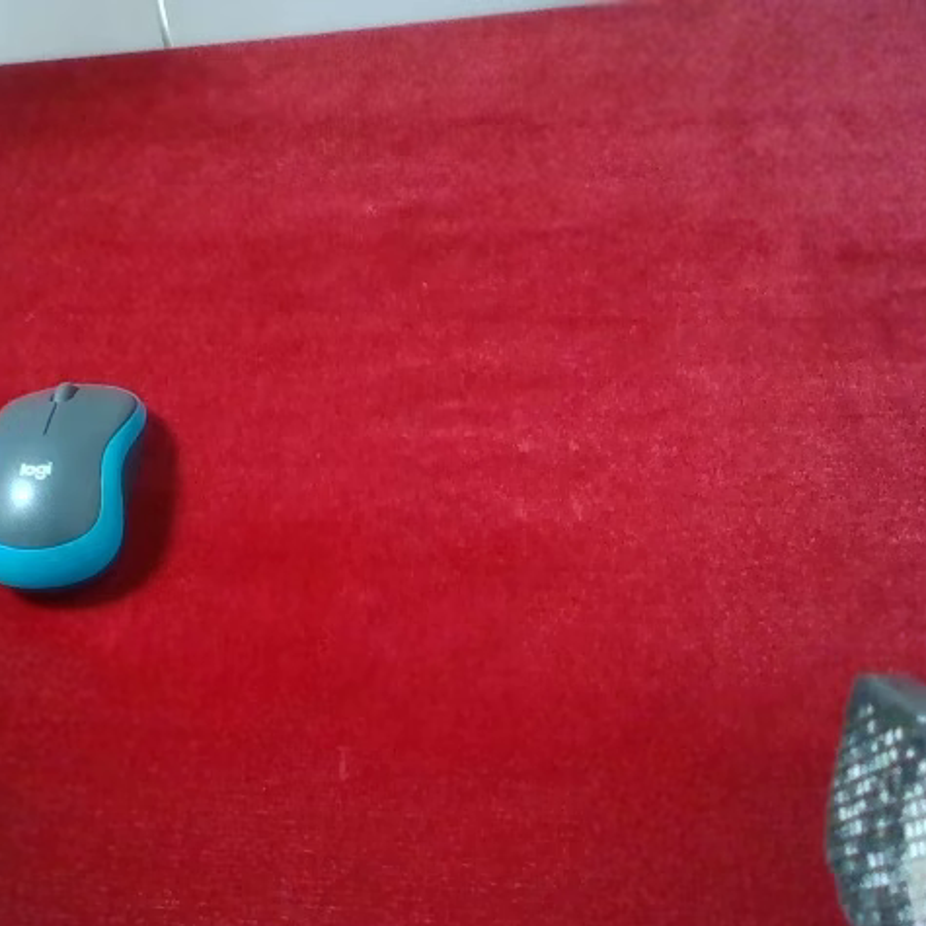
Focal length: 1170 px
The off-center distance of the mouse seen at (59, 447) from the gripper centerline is 10 centimetres to the left.
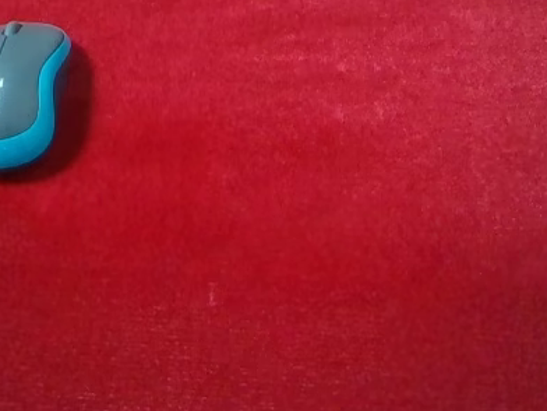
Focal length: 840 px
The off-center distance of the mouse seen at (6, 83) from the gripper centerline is 10 centimetres to the left.
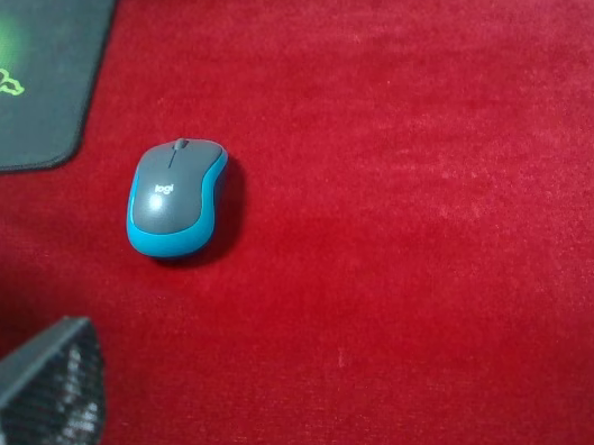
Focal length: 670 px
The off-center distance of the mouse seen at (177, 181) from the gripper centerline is 10 centimetres to the left.
